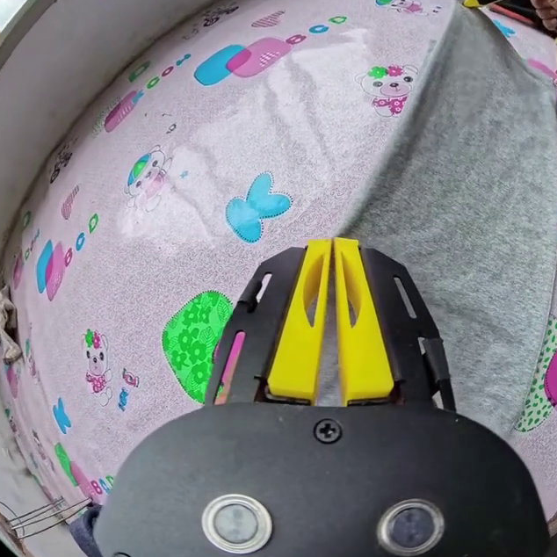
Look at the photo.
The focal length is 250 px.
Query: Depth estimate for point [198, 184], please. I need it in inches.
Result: 12.7
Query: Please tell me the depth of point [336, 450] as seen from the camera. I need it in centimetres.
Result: 4.7
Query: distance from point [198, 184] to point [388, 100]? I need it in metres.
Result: 0.286
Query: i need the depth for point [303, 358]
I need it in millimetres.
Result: 74
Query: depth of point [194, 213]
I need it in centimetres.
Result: 31.7
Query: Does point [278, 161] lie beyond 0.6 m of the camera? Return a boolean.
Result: false
